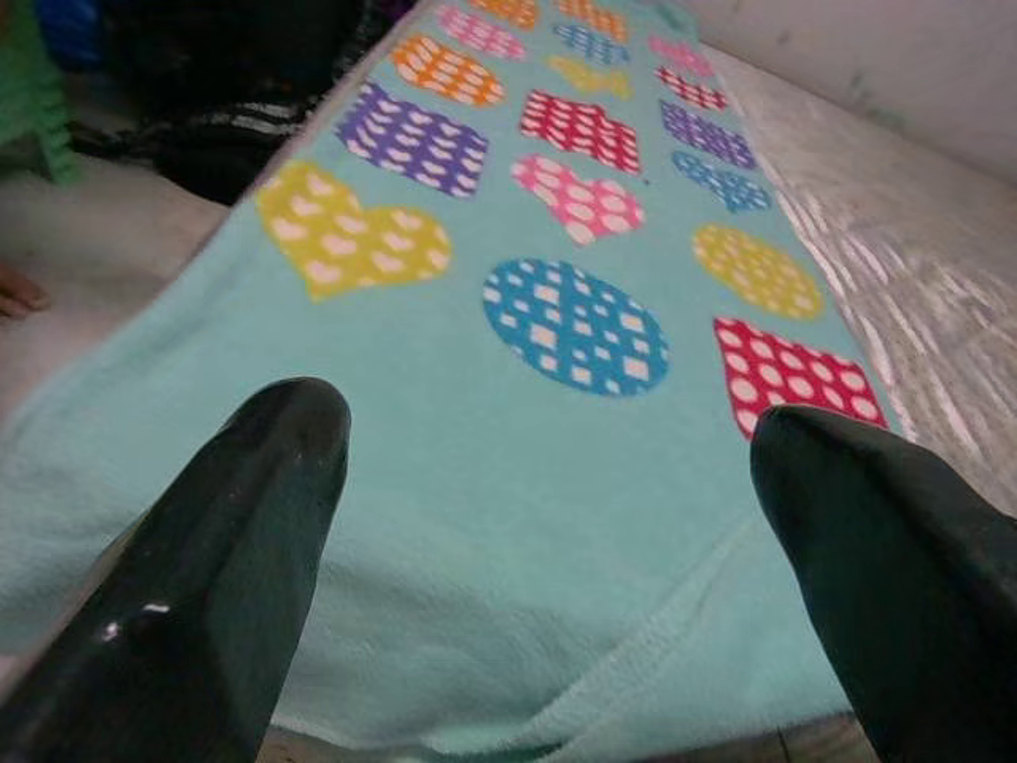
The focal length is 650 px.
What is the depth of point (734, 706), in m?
0.26
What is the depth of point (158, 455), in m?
0.25
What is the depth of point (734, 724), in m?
0.26
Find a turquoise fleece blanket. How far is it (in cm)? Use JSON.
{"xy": [531, 250], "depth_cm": 46.7}
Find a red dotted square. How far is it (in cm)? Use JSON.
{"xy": [580, 127], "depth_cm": 67.6}
